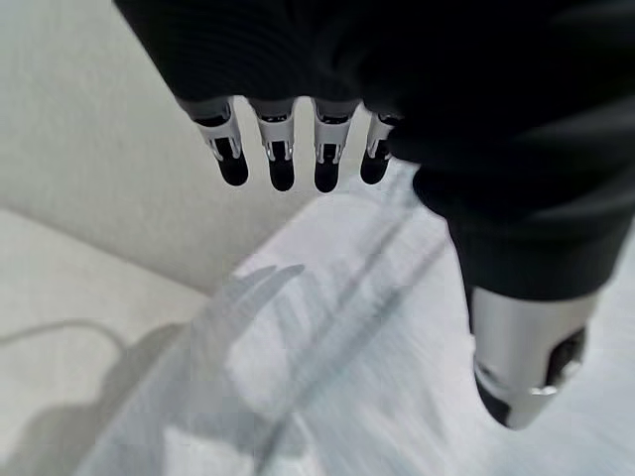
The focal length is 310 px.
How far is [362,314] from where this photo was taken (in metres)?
0.197

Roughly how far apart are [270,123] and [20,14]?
0.350 m

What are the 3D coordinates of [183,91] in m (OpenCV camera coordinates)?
(-0.037, -0.042, 0.081)

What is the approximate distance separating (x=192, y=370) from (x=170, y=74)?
0.173 meters

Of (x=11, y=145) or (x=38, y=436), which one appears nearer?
(x=38, y=436)

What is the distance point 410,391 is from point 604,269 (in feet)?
0.414

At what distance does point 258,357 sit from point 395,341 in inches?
3.41

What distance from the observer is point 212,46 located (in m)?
0.065

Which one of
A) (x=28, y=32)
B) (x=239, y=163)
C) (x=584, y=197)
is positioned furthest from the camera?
(x=28, y=32)

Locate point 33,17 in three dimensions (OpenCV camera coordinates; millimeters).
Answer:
(-284, -233, 295)

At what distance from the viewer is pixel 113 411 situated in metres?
0.197

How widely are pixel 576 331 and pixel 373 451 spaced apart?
123mm

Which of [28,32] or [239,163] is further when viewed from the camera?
[28,32]

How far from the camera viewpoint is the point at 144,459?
0.162m

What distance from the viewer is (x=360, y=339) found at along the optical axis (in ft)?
0.618

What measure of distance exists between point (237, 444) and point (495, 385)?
13.8cm

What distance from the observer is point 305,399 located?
7.07 inches

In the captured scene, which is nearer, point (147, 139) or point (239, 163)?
point (239, 163)

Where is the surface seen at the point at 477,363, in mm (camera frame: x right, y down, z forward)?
(44, 31, 89)

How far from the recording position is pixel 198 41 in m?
0.064

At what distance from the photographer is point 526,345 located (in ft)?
0.241

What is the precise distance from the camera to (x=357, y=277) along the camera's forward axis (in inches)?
8.32

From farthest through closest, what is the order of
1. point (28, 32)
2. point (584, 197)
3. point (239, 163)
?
point (28, 32), point (239, 163), point (584, 197)
